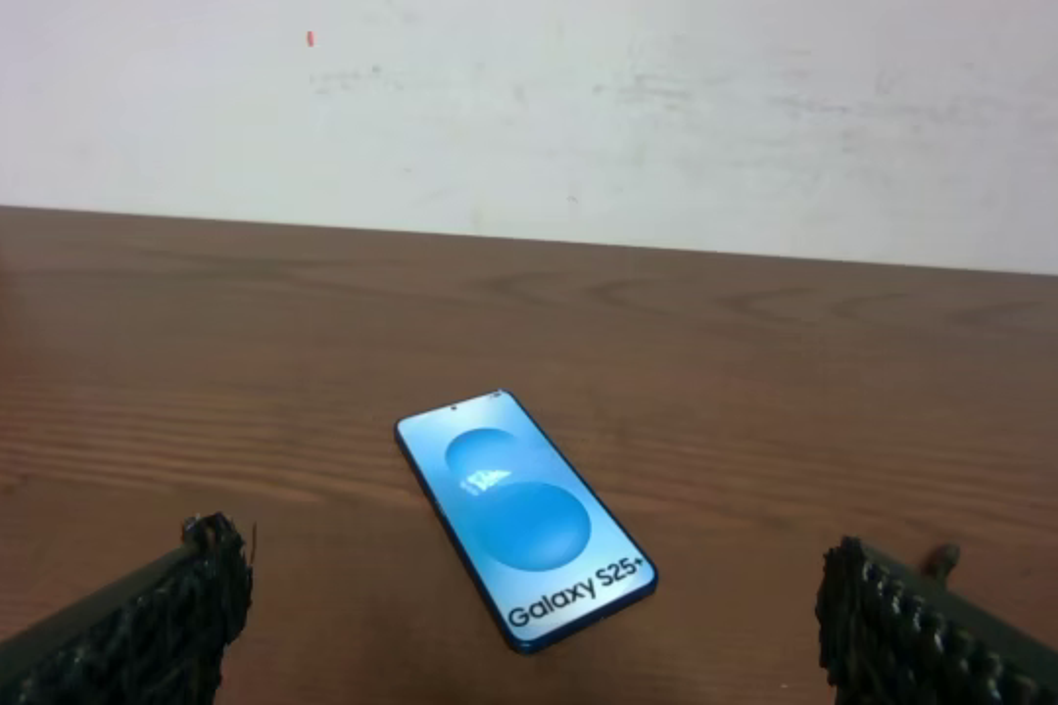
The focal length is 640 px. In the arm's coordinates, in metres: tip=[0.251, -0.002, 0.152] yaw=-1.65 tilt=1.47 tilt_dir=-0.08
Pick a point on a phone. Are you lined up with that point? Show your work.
Phone: at (557, 564)
Going straight down, the gripper lands: below the picture
Error right in the picture ≈ 0.021 m
Error up in the picture ≈ 0.131 m
Picture right, in the arm's axes = (cos(yaw), sin(yaw)) = (cos(-1.65), sin(-1.65)) = (-0.079, -0.997)
Picture up, in the arm's axes = (-sin(yaw), cos(yaw)) = (0.997, -0.079)
Move = error right · picture right + error up · picture up = 0.021 · (-0.079, -0.997) + 0.131 · (0.997, -0.079) = (0.129, -0.031) m
Target = tip + move = (0.251, -0.002) + (0.129, -0.031) = (0.380, -0.033) m
Length of the move = √(0.129² + (-0.031)²) = 0.133 m
Lined up (within 0.02 m)? 0.133 ≥ 0.02, so no
